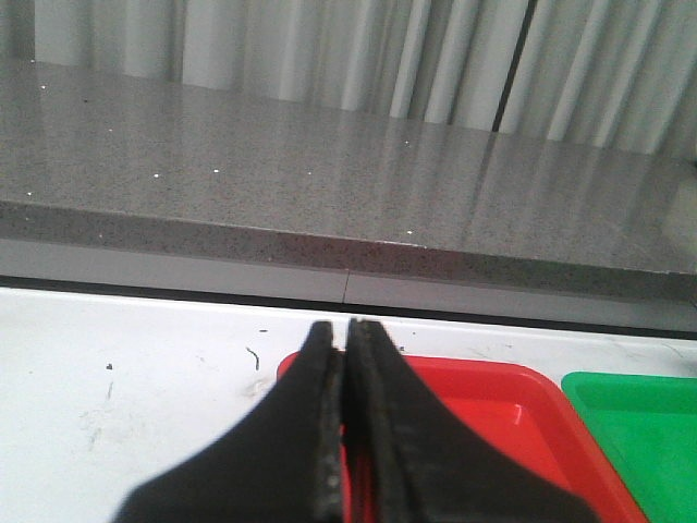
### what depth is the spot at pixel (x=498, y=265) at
0.601 metres, roughly.

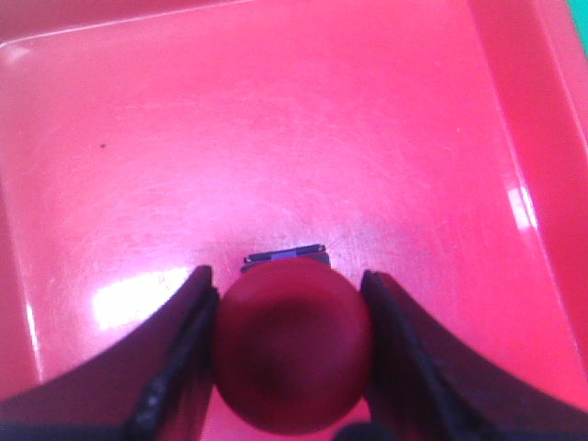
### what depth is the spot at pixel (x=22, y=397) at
0.062 metres, roughly.

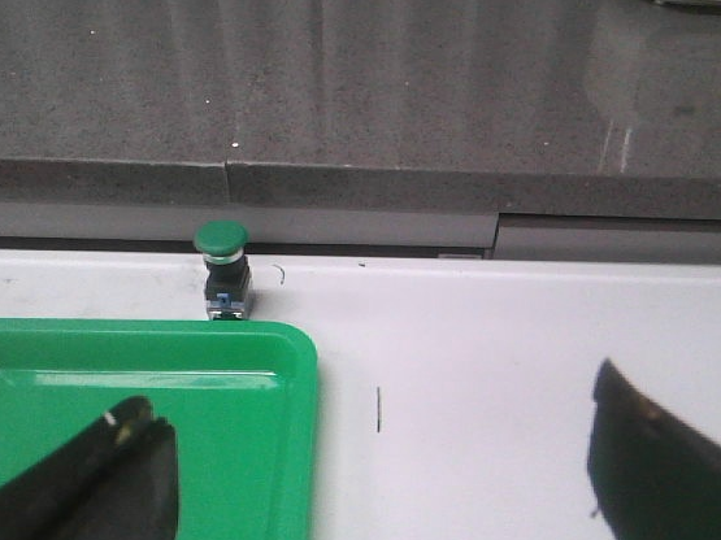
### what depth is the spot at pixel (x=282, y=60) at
0.658 metres, roughly.

